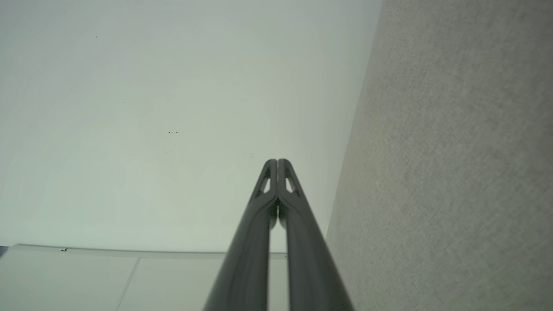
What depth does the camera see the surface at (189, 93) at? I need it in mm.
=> Approximately 590mm
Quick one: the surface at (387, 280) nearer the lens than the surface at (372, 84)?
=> Yes
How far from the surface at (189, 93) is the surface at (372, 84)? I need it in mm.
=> Approximately 489mm
